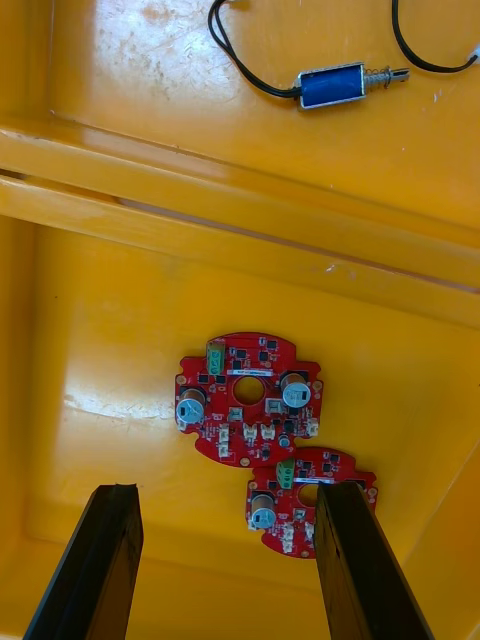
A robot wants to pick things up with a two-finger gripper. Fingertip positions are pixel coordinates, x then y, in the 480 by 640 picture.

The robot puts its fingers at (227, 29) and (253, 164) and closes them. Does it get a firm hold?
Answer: No

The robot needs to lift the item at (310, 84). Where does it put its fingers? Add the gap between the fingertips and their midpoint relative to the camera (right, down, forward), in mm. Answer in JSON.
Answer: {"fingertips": [[321, 134], [325, 40]], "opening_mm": 40, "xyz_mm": [44, -106, 186]}

